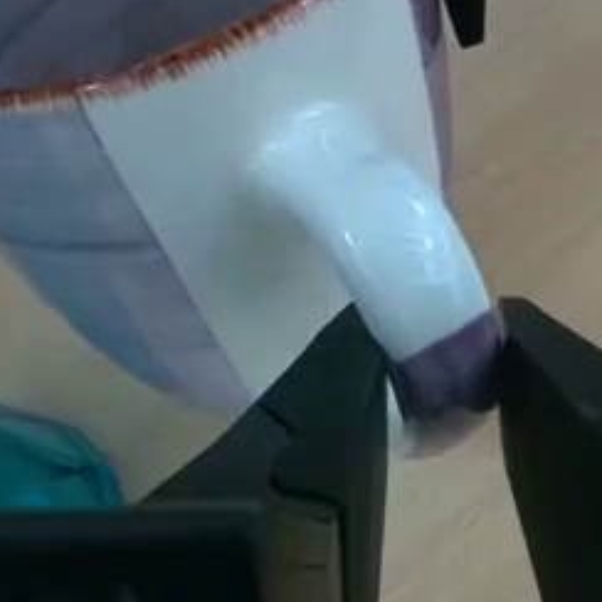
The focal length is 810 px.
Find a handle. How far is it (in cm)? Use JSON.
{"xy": [349, 188], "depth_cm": 9.6}
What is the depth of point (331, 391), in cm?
7.7
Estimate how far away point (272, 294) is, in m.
0.119
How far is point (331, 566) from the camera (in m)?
0.051
